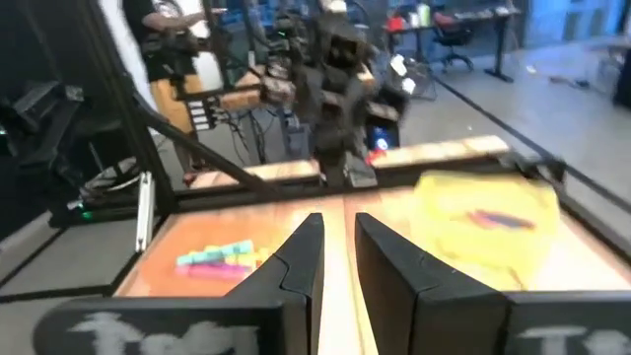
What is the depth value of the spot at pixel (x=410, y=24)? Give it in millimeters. 3915
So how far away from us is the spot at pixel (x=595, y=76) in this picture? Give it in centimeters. 362.0
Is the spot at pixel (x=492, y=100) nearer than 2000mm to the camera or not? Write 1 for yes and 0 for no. 0
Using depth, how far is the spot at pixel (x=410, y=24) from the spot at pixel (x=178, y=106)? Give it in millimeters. 3247
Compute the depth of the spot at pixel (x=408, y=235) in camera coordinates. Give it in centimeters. 52.1
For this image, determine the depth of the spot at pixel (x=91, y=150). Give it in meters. 2.836
